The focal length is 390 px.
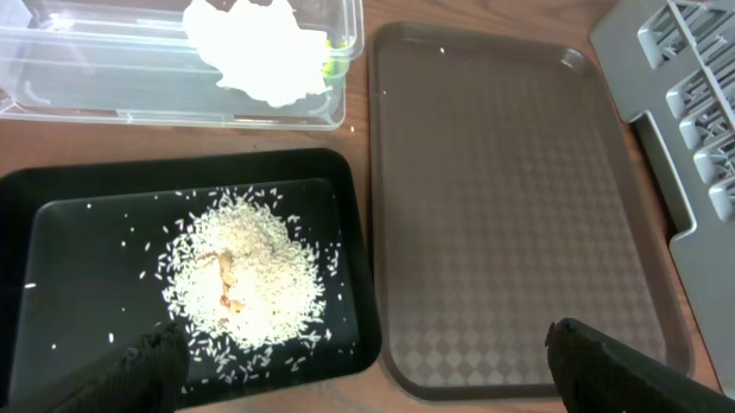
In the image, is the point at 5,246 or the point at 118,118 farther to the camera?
the point at 118,118

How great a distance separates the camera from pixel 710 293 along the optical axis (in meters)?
0.374

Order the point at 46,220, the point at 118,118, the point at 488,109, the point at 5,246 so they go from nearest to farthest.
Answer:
the point at 5,246 < the point at 46,220 < the point at 118,118 < the point at 488,109

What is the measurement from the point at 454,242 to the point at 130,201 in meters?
0.291

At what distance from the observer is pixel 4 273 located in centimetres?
27.8

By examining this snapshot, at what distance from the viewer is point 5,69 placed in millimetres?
297

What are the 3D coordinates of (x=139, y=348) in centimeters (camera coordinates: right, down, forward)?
(-4.5, 2.8, 7.5)

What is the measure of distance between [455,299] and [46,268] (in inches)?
13.12

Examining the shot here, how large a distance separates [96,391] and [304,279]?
0.870ft

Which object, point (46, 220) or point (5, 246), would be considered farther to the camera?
point (46, 220)

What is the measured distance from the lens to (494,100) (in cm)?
45.1

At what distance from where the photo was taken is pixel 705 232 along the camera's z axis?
38.0 centimetres

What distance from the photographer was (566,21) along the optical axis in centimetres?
53.6

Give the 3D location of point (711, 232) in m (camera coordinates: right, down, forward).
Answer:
(0.336, 0.025, 0.375)

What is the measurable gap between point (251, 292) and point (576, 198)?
34.5cm

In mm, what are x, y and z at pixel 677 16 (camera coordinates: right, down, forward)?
(336, -207, 415)

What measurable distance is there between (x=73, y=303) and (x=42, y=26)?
0.289 m

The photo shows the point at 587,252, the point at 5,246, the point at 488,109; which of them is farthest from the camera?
the point at 488,109

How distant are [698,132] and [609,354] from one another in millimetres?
449

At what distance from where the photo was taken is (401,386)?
0.306m

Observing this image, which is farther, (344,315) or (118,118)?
(118,118)

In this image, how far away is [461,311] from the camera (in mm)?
342

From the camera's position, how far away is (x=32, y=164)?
327mm
